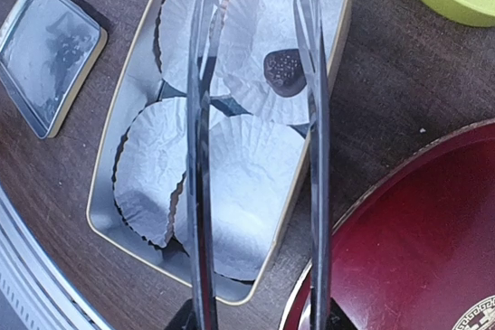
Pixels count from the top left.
To drag the red tray located at 436,249 toward the centre of the photo, which way should it be pulled, left or right? Answer: left
Seen through the front of a slide of this image, which side holds the red tray located at 436,249, left or right? Answer: right
